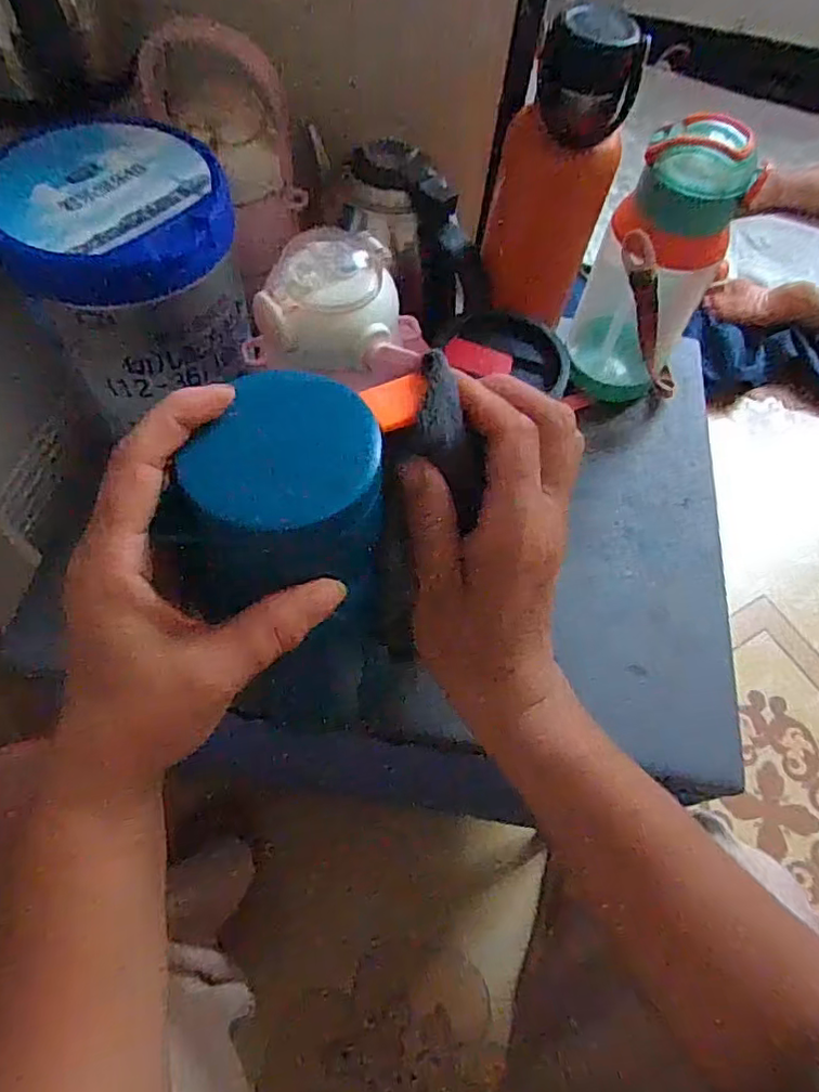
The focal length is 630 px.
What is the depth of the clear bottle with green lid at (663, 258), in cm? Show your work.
Edges: (725, 115), (598, 400)
Actual span ~ 23.2 cm
Apparent span = sqrt((725 - 598)**2 + (400 - 115)**2) = 312 px
Depth = focal length * actual span / apparent span = 630 * 23.2 / 312 = 46.8 cm
